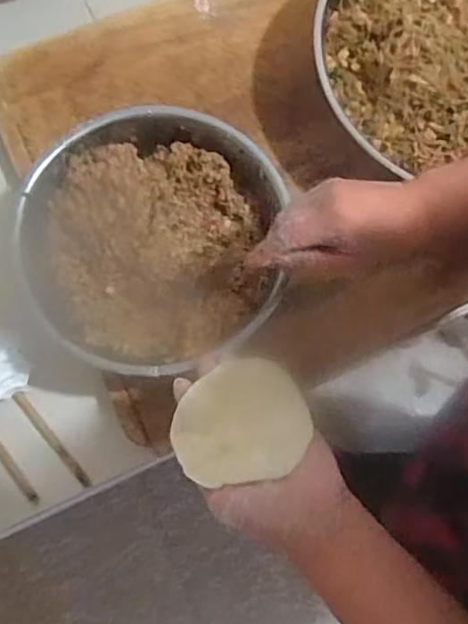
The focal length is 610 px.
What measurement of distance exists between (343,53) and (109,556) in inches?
42.65

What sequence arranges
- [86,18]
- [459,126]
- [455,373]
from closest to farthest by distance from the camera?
1. [459,126]
2. [86,18]
3. [455,373]

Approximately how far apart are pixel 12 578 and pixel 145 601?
0.273m

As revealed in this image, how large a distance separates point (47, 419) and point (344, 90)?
0.418 metres

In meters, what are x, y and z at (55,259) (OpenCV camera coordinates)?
(-0.162, -0.048, 0.557)

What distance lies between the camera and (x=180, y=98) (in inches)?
25.19

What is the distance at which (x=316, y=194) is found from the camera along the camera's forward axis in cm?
42.4

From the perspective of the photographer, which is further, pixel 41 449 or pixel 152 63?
pixel 152 63

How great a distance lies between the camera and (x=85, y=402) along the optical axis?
589 millimetres

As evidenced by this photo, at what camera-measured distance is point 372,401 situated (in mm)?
1398

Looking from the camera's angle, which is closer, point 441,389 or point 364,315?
point 364,315

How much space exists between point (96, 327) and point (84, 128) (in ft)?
0.576

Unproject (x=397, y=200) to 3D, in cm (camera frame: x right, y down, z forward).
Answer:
(11.1, -7.6, 41.2)

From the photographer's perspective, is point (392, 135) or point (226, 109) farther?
point (226, 109)

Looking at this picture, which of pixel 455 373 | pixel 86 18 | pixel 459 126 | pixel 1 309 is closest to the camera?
pixel 459 126

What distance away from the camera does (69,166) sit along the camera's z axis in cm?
53.9

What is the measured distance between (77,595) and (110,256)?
39.16 inches

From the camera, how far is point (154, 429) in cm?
56.5

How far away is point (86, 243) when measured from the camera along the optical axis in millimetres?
554

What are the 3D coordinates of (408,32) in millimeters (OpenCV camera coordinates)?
(161, -258, 552)

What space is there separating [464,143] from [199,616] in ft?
3.600

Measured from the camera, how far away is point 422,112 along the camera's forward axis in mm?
543

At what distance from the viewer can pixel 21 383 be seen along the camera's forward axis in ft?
1.895
